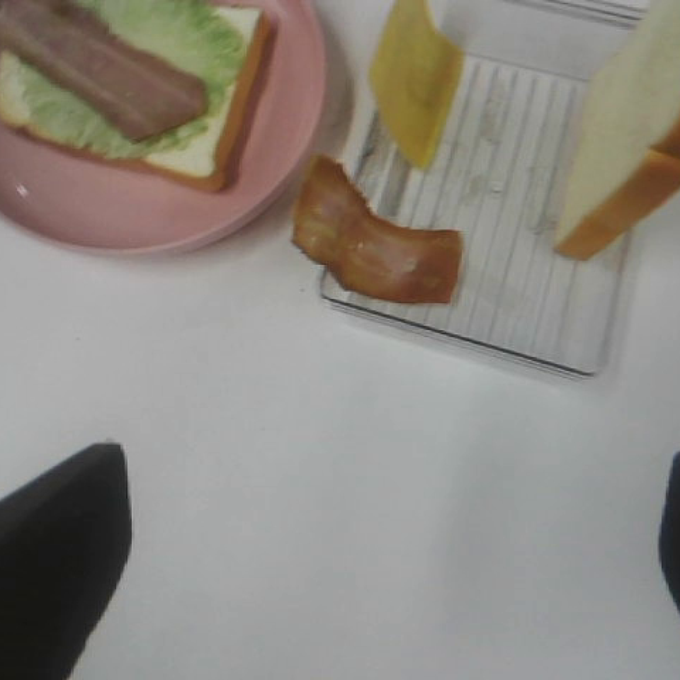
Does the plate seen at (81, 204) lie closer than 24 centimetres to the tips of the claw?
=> No.
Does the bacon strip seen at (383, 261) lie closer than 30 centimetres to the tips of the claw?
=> Yes.
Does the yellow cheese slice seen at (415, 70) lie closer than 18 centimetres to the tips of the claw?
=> No.
